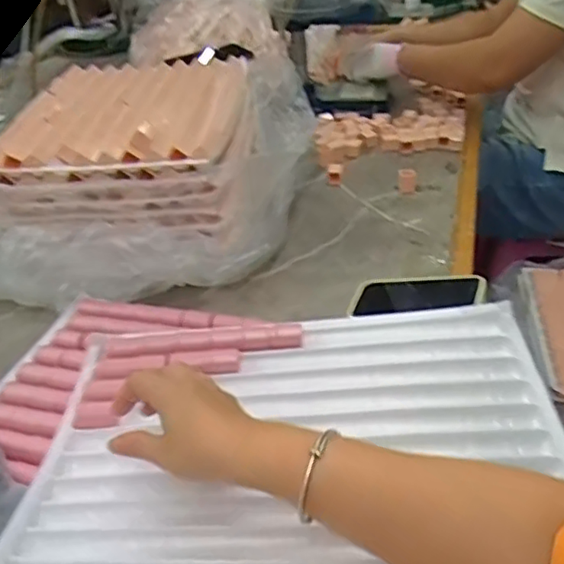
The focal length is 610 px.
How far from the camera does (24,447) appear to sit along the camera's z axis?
0.572 m

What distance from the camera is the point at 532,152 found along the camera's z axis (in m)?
1.132

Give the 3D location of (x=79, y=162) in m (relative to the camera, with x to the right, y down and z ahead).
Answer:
(-0.245, -0.144, 0.762)

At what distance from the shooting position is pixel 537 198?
114.4 centimetres

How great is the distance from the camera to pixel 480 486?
1.120 ft

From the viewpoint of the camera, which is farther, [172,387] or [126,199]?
[126,199]

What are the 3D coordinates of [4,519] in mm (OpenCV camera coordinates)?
(-210, 181, 464)

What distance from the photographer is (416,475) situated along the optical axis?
0.357 meters

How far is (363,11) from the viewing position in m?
1.185

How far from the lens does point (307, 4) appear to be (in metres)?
1.209

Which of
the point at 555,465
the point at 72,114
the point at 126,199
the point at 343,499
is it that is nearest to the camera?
the point at 343,499

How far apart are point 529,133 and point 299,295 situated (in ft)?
2.208

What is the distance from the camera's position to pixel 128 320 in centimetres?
71.4

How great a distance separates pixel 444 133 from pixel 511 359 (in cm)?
62.4

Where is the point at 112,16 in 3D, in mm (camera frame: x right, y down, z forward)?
(-508, -797, 1911)

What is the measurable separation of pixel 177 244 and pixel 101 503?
0.349 meters

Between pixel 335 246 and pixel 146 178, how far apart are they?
10.38 inches

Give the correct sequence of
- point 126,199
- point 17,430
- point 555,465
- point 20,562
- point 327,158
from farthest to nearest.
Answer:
1. point 327,158
2. point 126,199
3. point 17,430
4. point 555,465
5. point 20,562

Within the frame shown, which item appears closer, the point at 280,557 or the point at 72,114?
the point at 280,557

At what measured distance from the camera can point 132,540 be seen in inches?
17.45

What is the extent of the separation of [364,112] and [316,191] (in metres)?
0.303

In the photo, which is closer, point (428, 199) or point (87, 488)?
point (87, 488)

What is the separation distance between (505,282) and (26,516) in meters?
0.839
